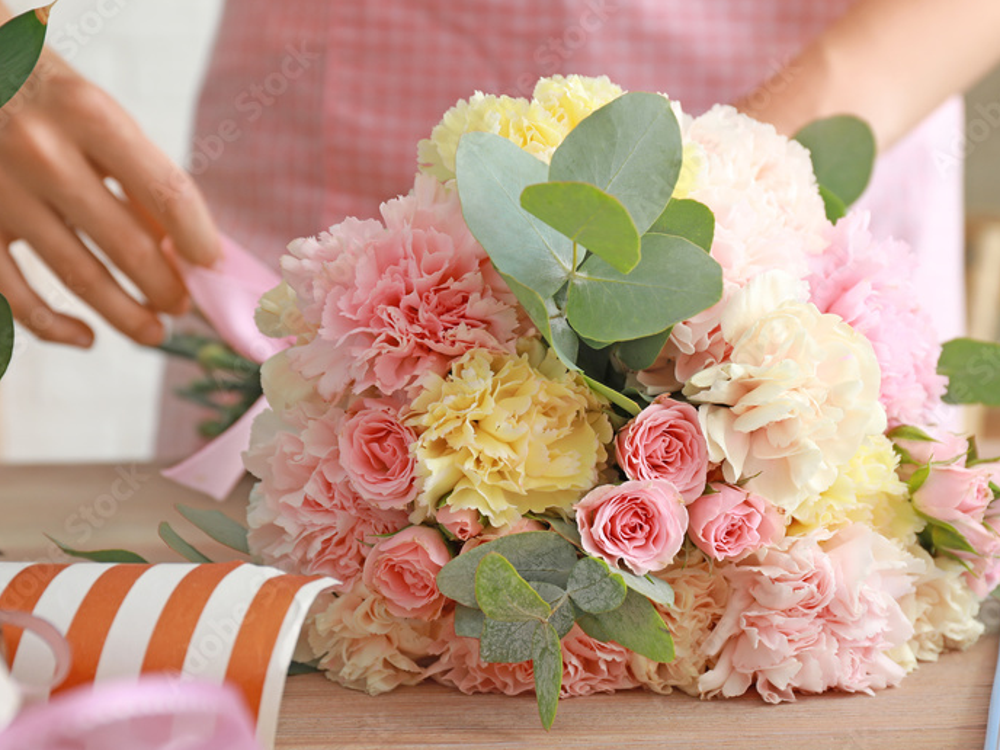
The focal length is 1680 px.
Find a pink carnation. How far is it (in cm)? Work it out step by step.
Location: (396, 295)
Opposite edges: (291, 353), (489, 260)
Size in pixels = sqrt((489 - 291)^2 + (353 - 260)^2) = 219 px
Physical size: about 7.7 cm
Distance from the camera = focal length * physical size / size in pixels = 1680 * 7.7 / 219 = 59.1 cm
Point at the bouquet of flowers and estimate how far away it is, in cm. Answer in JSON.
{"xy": [628, 414], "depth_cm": 61.2}
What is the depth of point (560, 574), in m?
0.59
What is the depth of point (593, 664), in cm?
62.4
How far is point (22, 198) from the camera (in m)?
0.79
